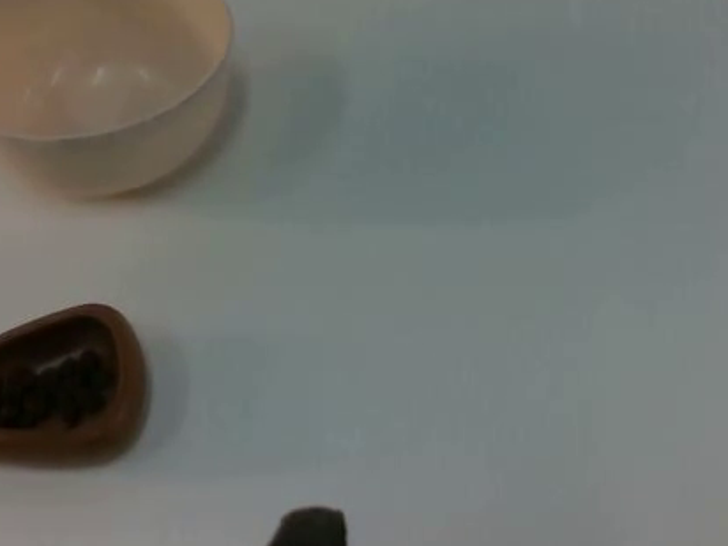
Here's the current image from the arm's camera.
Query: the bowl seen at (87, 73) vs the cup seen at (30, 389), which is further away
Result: the bowl
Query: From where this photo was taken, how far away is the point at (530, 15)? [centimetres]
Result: about 64.6 centimetres
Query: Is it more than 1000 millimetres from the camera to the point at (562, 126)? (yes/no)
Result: no
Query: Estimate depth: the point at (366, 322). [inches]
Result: about 19.7 inches
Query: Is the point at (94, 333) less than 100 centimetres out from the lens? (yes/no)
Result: yes
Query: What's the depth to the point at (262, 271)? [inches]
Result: about 20.7 inches
